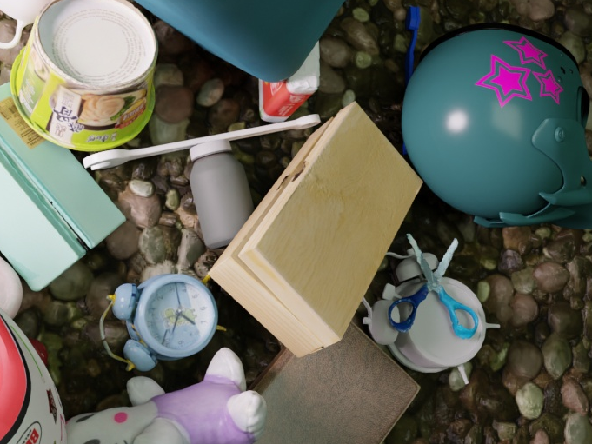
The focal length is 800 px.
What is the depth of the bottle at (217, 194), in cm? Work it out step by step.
Edge pixels: (200, 143), (226, 246)
Actual size ≈ 11.1 cm
Size in the image = √((226 − 200)² + (246 − 143)²) = 106 px
Depth = focal length × actual size ÷ size in the image = 800 × 11.1 ÷ 106 = 83.8 cm
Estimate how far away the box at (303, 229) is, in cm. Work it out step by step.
Edge pixels: (392, 145), (259, 322)
Actual size ≈ 22.4 cm
Size in the image = √((392 − 259)² + (322 − 145)²) = 221 px
Depth = focal length × actual size ÷ size in the image = 800 × 22.4 ÷ 221 = 81.1 cm
